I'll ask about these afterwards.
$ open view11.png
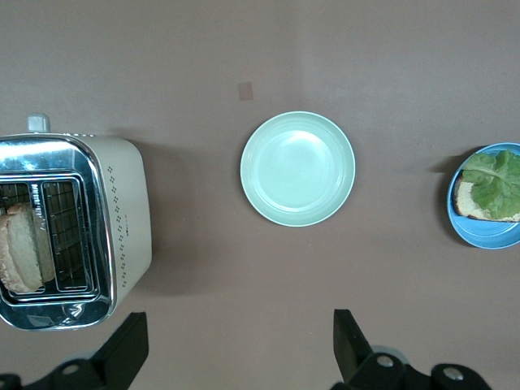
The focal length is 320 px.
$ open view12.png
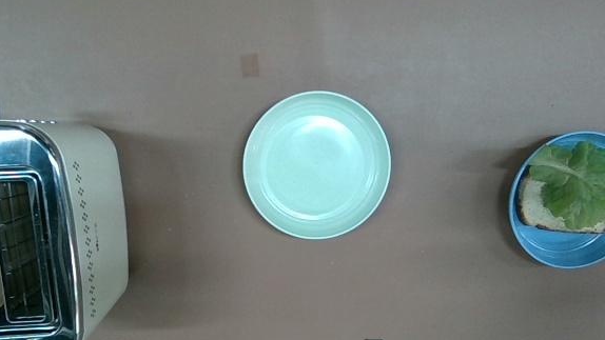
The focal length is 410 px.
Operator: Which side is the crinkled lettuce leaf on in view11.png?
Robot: right
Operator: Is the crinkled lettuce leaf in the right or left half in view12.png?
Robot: right
